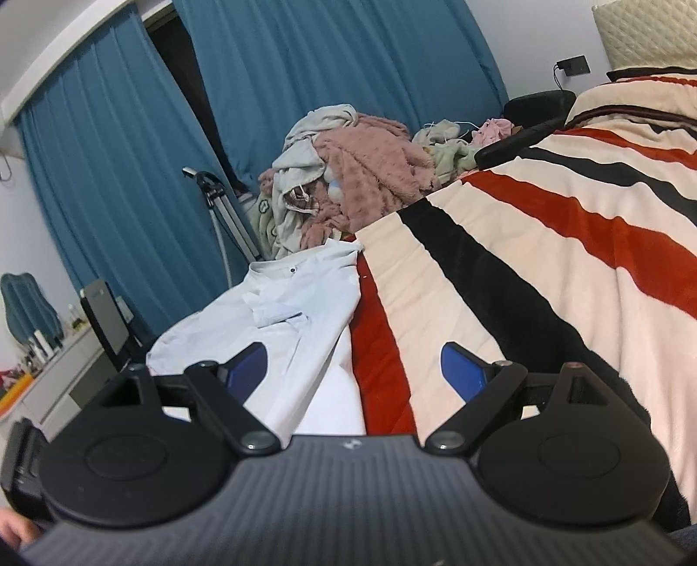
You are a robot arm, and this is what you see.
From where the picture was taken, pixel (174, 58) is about 1.50 metres away.
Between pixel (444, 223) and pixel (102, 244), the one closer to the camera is pixel (444, 223).
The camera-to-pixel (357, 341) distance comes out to 0.44 metres.
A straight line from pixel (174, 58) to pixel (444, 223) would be 2.04 metres long.
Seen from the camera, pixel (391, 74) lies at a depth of 1.50 metres.
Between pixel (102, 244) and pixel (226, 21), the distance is 1.64 metres.
